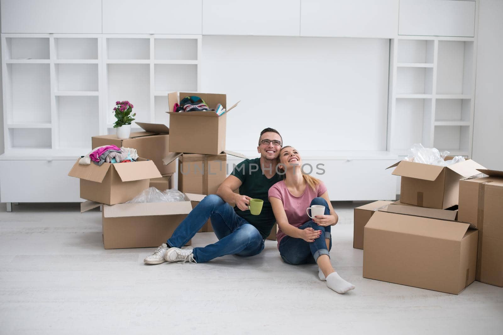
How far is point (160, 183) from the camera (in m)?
3.773
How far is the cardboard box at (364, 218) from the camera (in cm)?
323.6
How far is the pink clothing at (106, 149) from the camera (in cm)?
309.0
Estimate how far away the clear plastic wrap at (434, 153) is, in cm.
299.4
